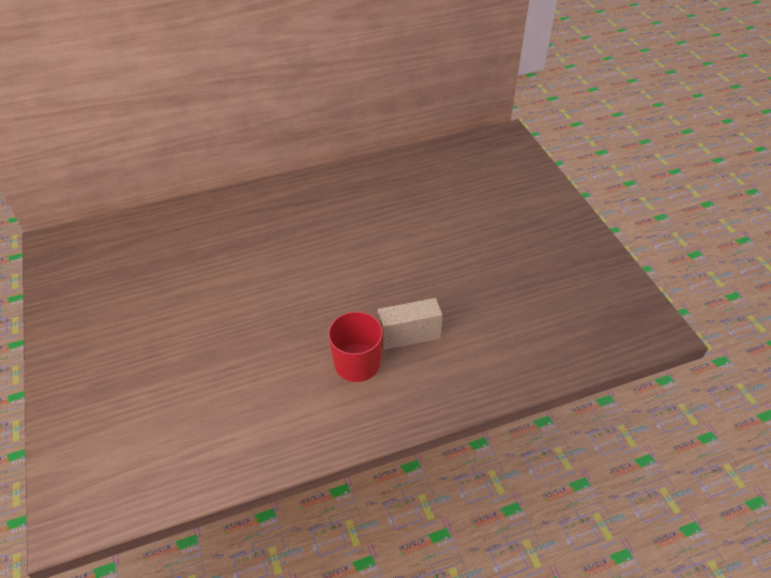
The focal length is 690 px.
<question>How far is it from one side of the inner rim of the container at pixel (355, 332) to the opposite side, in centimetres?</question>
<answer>7.5 cm</answer>
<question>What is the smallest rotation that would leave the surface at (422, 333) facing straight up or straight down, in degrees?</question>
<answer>90 degrees</answer>
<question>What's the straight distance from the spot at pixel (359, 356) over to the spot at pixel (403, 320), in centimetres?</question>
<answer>9.7 cm</answer>
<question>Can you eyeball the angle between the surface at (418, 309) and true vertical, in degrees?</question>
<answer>90 degrees</answer>
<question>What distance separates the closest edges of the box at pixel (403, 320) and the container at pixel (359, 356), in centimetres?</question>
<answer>0.8 cm</answer>
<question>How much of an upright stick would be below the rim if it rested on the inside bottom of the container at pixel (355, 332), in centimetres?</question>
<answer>7.4 cm</answer>
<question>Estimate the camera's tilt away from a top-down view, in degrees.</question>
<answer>41 degrees</answer>
